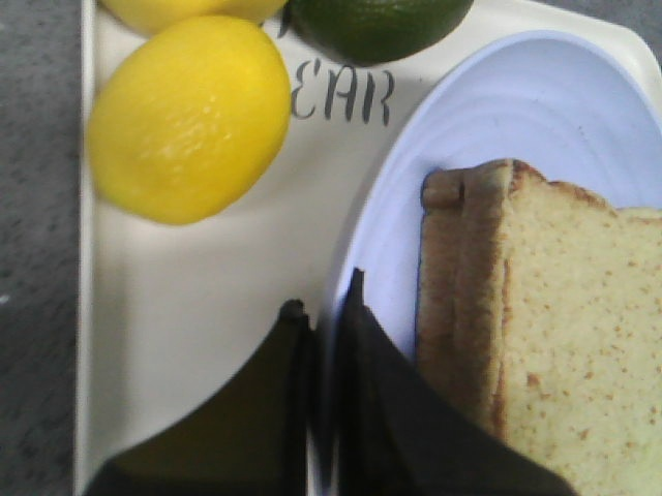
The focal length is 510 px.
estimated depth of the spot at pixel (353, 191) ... 0.245 m
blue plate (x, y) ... (497, 114)
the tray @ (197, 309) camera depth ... 0.198 m
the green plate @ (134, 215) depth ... Not in this picture
